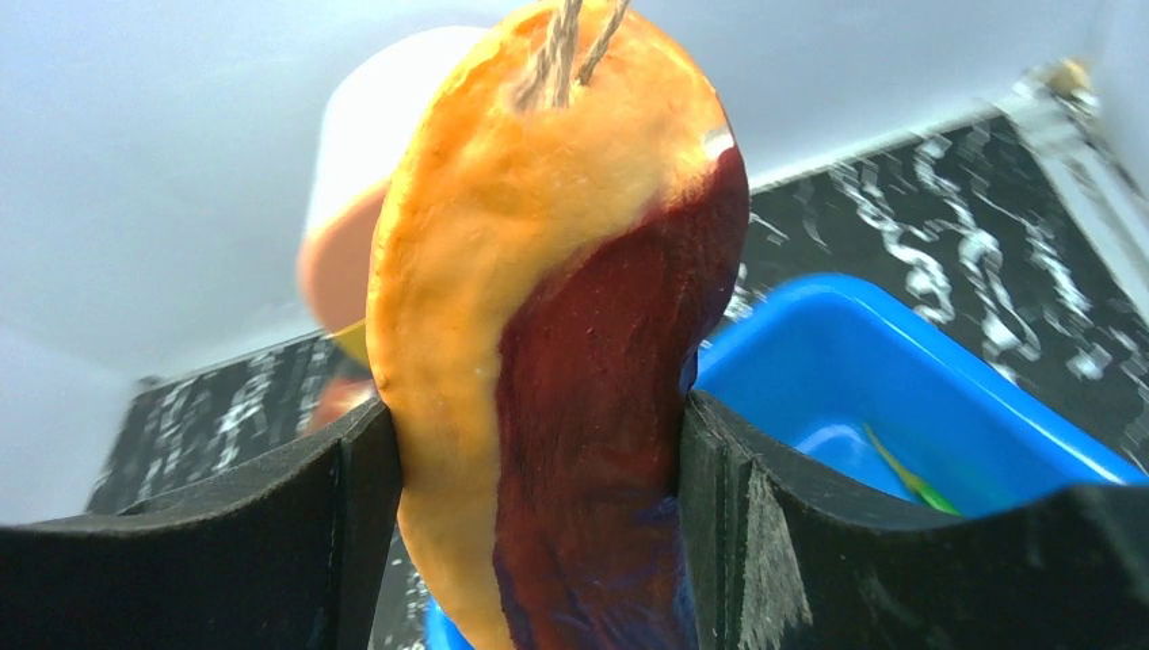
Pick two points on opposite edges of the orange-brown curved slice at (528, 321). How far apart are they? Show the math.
Real span ≈ 6.3 cm
Opposite edges: (368, 301), (698, 344)
Span in the image = √((698 − 368)² + (344 − 301)²) = 333 px
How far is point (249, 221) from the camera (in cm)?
60.1
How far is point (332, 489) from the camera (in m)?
0.092
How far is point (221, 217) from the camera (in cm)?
59.6
